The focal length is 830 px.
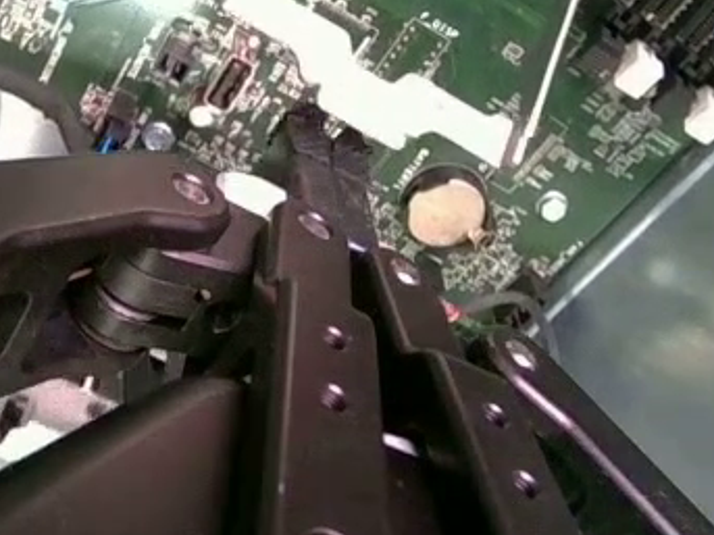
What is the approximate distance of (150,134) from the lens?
0.648 ft

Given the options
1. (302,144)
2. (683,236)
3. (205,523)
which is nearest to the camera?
(205,523)

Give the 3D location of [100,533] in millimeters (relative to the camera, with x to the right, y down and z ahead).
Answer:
(-20, 21, 64)

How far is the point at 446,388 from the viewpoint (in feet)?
0.32

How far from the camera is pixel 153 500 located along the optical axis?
2.74 inches

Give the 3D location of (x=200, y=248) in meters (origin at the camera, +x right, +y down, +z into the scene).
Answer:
(-0.022, -0.003, 0.113)

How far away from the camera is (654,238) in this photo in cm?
21.1

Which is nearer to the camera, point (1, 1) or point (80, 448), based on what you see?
point (80, 448)

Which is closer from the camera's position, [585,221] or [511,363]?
[511,363]

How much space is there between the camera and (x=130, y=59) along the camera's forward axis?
0.613ft

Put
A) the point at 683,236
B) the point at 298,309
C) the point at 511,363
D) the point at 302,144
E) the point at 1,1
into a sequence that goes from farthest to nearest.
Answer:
the point at 683,236 > the point at 1,1 > the point at 302,144 > the point at 511,363 > the point at 298,309

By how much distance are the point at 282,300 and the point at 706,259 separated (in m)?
0.13

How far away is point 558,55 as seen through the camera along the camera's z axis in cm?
19.3

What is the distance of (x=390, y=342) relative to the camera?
0.366 ft

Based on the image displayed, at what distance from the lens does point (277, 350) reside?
8.8 centimetres

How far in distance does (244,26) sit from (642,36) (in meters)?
0.09

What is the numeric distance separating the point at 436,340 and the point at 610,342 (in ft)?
0.34

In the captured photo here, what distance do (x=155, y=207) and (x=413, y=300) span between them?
0.136 feet

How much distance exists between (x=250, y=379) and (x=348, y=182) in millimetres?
64

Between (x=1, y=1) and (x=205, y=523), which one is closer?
(x=205, y=523)

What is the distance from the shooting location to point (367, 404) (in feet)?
0.29

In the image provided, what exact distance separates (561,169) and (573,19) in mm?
39

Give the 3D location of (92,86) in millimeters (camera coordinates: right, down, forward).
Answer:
(-63, -43, 190)
